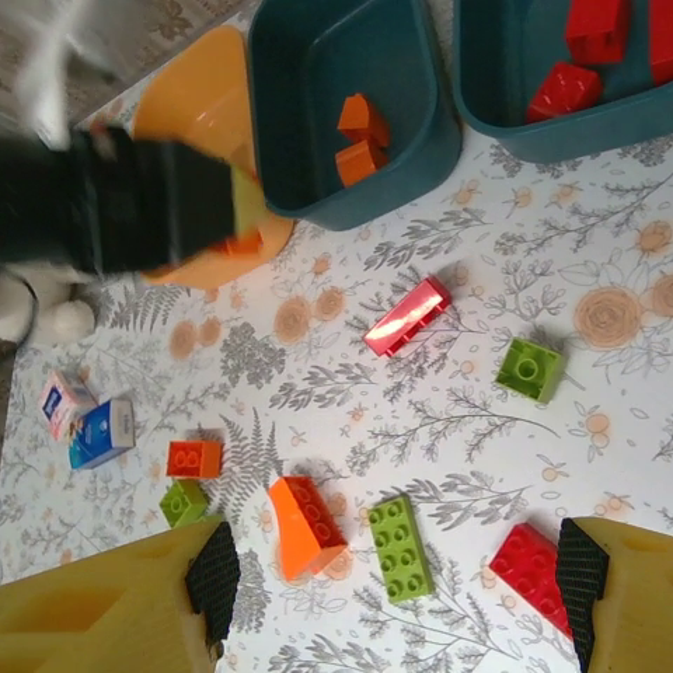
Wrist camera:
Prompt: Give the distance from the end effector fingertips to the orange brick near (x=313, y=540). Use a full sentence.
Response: From the fingertips, the distance to the orange brick near (x=313, y=540) comes to 31.0 centimetres.

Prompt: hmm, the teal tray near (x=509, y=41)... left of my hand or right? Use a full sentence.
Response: From the hand's current position, the teal tray near (x=509, y=41) is to the right.

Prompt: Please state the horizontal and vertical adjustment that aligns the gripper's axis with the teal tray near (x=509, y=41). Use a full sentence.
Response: To center the teal tray near (x=509, y=41) on the tool axis, the gripper moves 9.2 centimetres to the right and 10.0 centimetres up.

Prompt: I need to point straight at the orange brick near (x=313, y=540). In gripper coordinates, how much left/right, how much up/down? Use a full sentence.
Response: To line the gripper up with the orange brick near (x=313, y=540) in its own frame, it should move 5.4 centimetres to the left and 21.8 centimetres down.

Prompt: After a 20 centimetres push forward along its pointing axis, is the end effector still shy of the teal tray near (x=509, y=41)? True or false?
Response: True.

